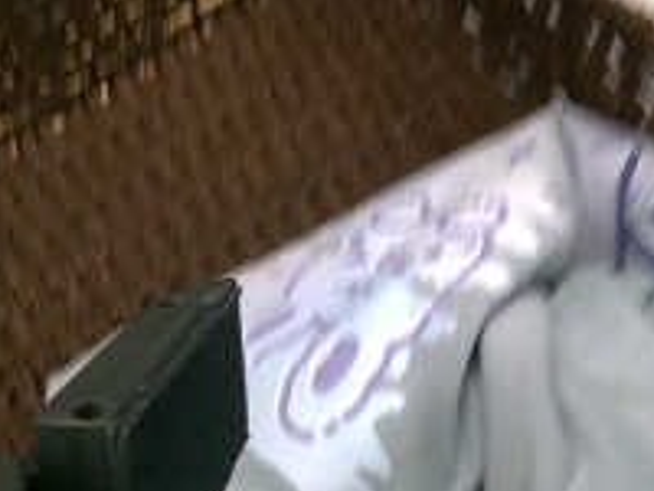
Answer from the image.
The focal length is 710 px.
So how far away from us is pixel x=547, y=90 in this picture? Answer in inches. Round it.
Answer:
about 9 inches
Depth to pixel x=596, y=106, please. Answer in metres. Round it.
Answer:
about 0.21 metres
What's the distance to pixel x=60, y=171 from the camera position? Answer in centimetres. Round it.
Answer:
about 28 centimetres
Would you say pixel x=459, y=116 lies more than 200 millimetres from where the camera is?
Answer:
yes
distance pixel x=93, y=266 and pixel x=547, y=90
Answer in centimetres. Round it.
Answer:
about 17 centimetres
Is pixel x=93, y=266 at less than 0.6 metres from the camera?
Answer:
yes
